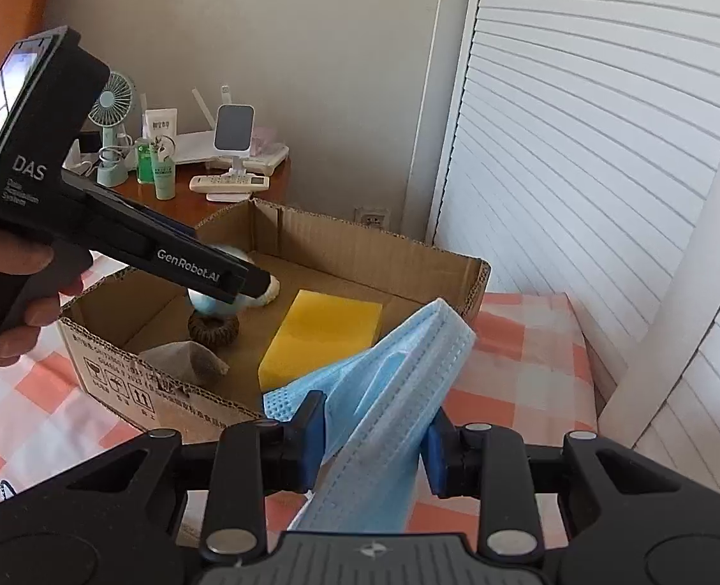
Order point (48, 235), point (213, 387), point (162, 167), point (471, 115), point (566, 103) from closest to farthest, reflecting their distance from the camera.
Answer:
1. point (48, 235)
2. point (213, 387)
3. point (566, 103)
4. point (162, 167)
5. point (471, 115)

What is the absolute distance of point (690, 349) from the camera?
0.890 feet

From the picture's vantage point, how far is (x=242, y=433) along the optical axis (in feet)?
0.308

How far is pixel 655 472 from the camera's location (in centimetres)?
6.9

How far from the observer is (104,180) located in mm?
778

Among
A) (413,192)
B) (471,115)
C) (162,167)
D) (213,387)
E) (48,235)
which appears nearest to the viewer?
(48,235)

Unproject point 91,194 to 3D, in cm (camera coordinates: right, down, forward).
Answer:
(-11.3, -4.1, 17.5)

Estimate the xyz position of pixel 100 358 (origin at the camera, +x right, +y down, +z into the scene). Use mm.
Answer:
(-173, 44, 282)

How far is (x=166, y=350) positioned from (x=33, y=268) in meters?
0.158

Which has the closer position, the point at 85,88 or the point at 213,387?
the point at 85,88

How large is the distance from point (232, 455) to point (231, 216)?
1.335ft

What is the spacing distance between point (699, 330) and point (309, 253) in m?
0.362

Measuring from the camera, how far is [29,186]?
148 millimetres

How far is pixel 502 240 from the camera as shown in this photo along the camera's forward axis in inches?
27.86

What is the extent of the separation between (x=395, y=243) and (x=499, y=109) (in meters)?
0.418

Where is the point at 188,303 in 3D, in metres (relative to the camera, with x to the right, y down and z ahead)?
(-0.157, 0.010, 0.417)

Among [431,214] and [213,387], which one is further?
[431,214]

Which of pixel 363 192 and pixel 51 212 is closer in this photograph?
pixel 51 212

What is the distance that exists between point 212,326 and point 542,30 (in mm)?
567

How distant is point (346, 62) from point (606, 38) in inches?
24.10

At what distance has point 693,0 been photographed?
0.271 m

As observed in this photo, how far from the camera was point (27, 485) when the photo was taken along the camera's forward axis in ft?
0.837

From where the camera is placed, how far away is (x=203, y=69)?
883 mm
